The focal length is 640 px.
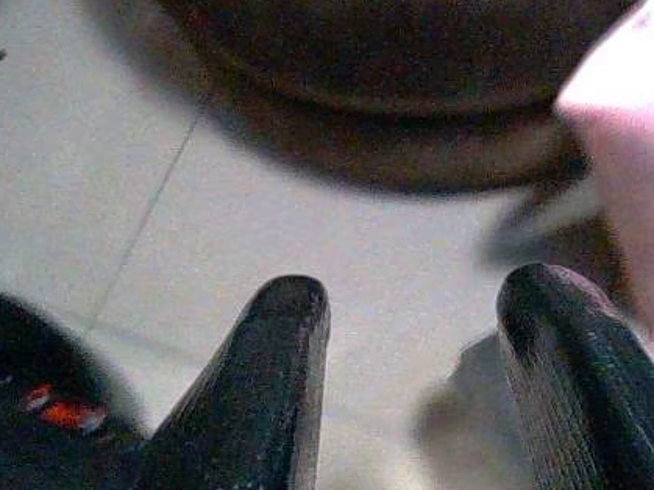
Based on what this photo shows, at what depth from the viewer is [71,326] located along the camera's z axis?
766mm

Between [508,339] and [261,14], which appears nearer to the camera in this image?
[508,339]

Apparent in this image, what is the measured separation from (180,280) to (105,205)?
0.528 ft

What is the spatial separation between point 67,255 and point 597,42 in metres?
0.653

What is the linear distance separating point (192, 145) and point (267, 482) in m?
0.814

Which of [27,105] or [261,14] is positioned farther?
[27,105]

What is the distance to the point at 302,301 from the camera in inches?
3.45

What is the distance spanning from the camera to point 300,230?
75.4 centimetres

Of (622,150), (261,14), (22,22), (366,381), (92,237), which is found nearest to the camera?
(622,150)

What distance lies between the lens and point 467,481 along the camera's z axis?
23.52 inches

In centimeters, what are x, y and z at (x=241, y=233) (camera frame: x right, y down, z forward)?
(-10.2, -1.5, 77.0)

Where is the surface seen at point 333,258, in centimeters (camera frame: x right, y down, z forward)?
(0.8, 1.4, 72.7)

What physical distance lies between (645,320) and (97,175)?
68.5 centimetres

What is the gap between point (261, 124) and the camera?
740 millimetres

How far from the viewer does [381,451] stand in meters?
0.624

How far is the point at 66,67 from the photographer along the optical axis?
3.081 feet

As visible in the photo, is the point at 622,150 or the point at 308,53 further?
the point at 308,53

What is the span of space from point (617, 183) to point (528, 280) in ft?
1.318

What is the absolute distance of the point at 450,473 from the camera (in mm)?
603

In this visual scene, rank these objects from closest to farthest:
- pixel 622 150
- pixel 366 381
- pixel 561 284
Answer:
pixel 561 284, pixel 622 150, pixel 366 381

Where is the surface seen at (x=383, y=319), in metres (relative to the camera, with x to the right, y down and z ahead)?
(0.061, 0.079, 0.681)

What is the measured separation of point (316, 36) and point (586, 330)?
453 millimetres

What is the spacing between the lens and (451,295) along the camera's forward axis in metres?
0.674
